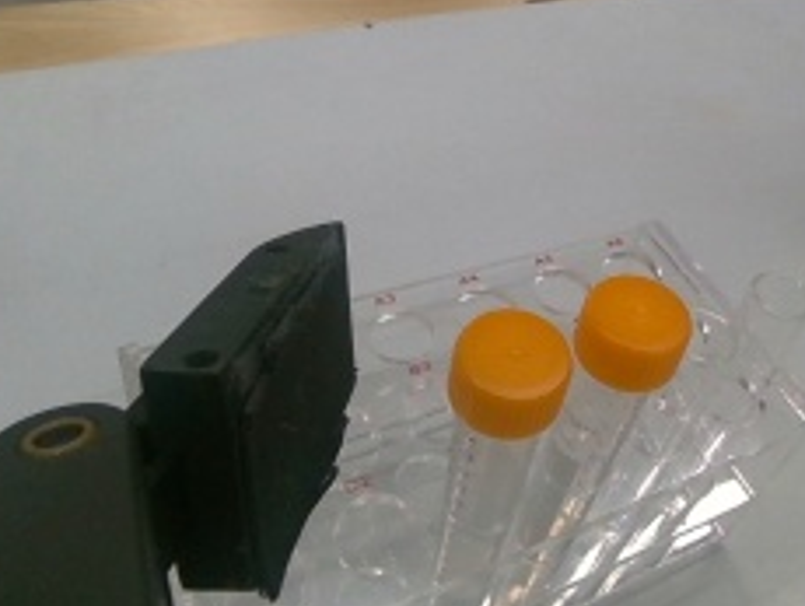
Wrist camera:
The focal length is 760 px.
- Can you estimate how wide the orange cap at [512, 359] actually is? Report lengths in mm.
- 19mm
